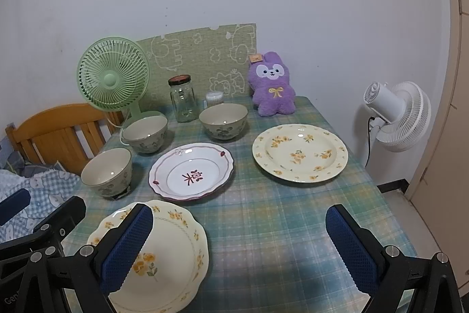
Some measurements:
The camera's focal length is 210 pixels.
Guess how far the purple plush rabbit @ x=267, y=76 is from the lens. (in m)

Roughly 0.612 meters.

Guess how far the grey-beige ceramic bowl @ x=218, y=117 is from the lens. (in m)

Roughly 0.557 meters.

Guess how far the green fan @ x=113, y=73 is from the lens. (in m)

Roughly 0.440 meters.

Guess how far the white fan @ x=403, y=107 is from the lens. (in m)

Roughly 0.572 meters.

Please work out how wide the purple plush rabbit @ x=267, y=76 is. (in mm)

About 115 millimeters across.

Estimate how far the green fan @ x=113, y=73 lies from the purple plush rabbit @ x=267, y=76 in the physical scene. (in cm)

44.2 centimeters or so.

